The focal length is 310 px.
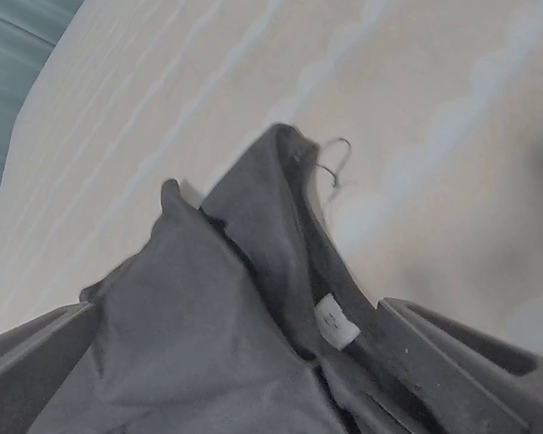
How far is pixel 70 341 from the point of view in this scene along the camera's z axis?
0.251 ft

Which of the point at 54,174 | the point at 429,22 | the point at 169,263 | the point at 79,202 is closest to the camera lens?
the point at 429,22

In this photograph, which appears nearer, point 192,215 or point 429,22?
point 429,22

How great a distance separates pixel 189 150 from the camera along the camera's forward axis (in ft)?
0.701

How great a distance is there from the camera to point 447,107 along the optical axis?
11.8 cm

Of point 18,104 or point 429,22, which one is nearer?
point 429,22

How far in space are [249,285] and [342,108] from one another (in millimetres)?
97

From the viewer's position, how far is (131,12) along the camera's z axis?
390 millimetres

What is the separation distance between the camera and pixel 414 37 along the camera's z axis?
12.9cm

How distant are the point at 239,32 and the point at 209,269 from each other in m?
0.175

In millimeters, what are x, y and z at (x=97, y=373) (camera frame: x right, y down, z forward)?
(-126, 124, 205)

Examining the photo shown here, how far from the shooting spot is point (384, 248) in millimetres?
127

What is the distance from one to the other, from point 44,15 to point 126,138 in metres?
1.449

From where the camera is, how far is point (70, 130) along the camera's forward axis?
0.415 m

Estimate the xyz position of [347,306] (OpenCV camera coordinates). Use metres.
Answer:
(0.031, 0.037, 0.129)

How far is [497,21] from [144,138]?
26.8 centimetres

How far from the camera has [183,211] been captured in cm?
18.7

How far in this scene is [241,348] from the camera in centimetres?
14.1

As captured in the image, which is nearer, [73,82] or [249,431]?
[249,431]

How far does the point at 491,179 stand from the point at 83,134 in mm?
443

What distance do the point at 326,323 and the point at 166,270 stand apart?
10.2 centimetres

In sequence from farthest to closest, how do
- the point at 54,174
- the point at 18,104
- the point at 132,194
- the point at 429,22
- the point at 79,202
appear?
the point at 18,104 → the point at 54,174 → the point at 79,202 → the point at 132,194 → the point at 429,22

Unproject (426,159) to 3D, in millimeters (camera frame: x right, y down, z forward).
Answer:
(65, -22, 122)
